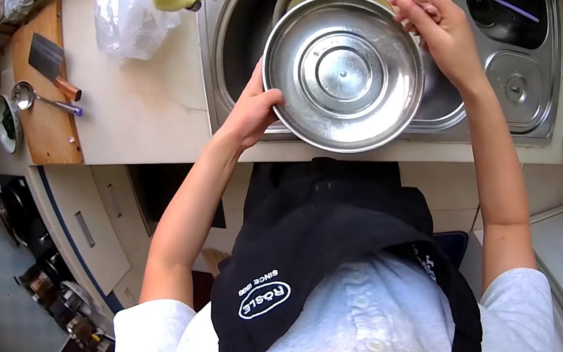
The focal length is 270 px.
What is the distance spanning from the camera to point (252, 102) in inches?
13.75

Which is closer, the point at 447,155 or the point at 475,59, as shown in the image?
the point at 475,59

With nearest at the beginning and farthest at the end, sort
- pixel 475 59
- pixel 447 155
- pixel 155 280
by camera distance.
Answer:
pixel 475 59, pixel 155 280, pixel 447 155

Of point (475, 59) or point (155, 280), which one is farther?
point (155, 280)

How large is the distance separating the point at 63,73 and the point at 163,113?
0.362 metres

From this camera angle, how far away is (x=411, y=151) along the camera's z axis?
0.504 m

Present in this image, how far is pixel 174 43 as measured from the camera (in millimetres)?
474

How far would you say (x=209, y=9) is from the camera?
43.6 centimetres

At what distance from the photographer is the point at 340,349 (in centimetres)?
14.6

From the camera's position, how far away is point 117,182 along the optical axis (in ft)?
4.463

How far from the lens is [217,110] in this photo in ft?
1.745

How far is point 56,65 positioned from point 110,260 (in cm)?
113.6

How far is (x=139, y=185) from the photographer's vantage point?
1.610 m

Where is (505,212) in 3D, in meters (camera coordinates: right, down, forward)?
(0.278, 0.048, 0.251)

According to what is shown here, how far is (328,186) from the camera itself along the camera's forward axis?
39.0 cm

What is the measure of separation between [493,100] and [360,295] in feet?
0.799

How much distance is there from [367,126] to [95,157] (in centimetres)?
71.1

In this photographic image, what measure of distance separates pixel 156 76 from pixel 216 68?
5.72 inches

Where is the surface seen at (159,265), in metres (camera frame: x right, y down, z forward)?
(-0.165, 0.122, 0.327)

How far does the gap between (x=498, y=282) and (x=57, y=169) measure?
1.457 meters

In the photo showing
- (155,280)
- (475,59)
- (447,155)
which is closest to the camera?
(475,59)

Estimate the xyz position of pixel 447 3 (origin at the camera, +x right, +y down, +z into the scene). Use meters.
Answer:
(0.163, -0.170, 0.190)
